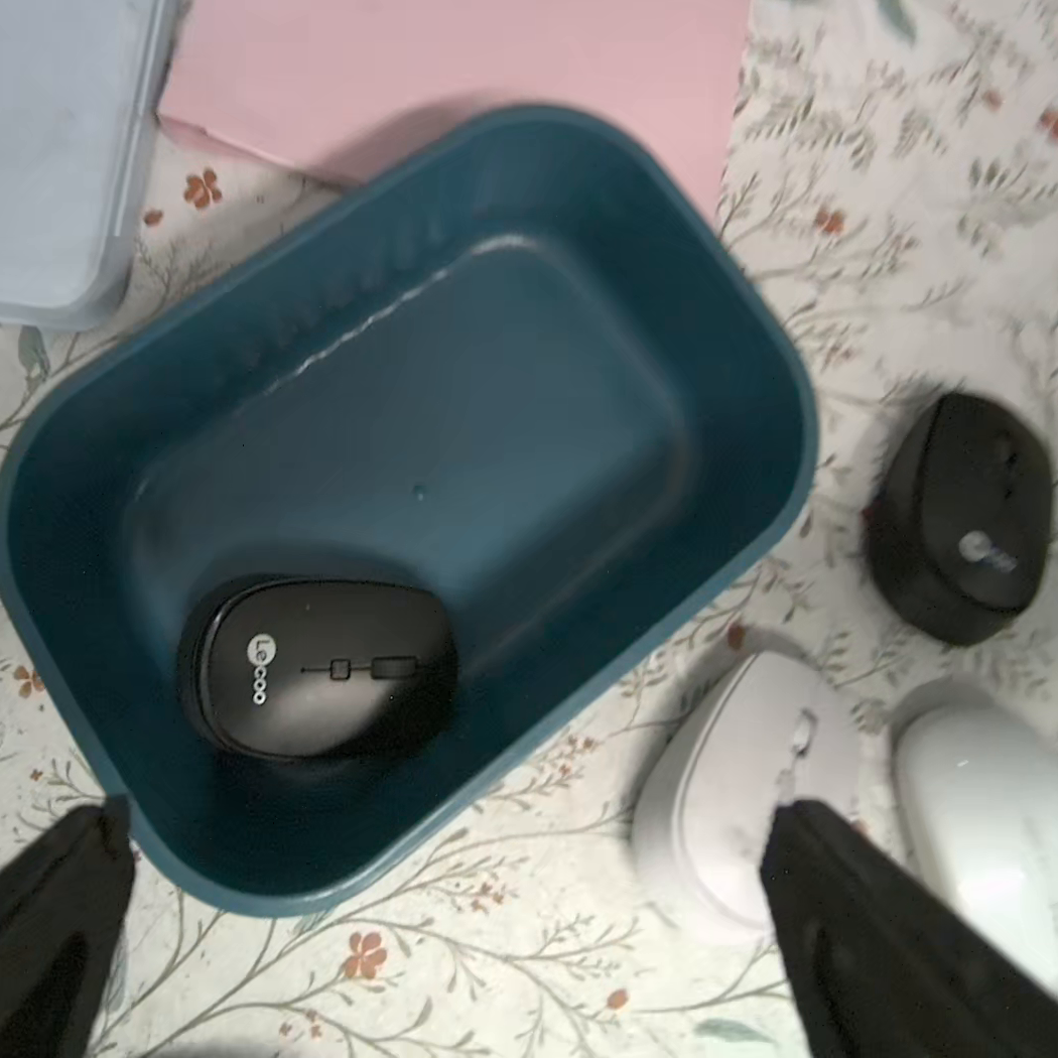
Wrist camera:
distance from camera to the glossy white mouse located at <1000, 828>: 233 millimeters.
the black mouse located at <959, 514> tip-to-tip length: 91 millimeters.
